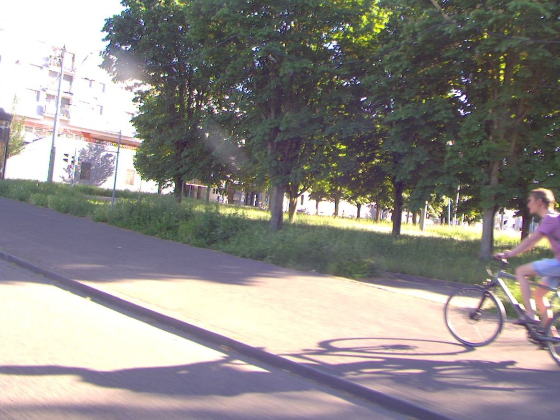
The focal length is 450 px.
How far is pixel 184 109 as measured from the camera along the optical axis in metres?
26.0

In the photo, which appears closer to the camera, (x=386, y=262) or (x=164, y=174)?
(x=386, y=262)

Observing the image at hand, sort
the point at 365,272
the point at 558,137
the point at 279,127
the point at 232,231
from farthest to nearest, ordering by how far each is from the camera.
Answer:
the point at 279,127
the point at 558,137
the point at 232,231
the point at 365,272

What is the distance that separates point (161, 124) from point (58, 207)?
684cm

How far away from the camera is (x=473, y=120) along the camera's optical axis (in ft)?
46.4

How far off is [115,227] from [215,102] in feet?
44.9

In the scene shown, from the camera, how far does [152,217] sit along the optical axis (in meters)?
13.8

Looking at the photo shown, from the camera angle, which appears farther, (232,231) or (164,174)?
(164,174)

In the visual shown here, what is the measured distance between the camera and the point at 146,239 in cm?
1190

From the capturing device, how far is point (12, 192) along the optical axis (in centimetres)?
2213

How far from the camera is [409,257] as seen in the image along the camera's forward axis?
14.3 m

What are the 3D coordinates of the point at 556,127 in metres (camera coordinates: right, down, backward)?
(9.45, -2.72, -14.41)

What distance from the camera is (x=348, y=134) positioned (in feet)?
54.4

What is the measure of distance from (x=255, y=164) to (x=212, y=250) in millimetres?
9986

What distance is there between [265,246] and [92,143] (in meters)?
60.1

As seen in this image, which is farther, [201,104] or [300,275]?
[201,104]

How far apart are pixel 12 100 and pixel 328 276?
5683 centimetres

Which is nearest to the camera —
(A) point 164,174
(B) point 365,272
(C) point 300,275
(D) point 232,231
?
(C) point 300,275

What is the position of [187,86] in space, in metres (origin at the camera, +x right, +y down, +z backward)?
(-4.85, -6.33, -24.30)

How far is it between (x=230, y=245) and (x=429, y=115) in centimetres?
866

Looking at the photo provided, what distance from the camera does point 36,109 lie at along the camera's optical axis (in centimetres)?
5591

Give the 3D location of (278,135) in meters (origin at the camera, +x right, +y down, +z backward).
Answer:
(-0.03, -2.78, -17.52)

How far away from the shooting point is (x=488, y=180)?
1568 cm
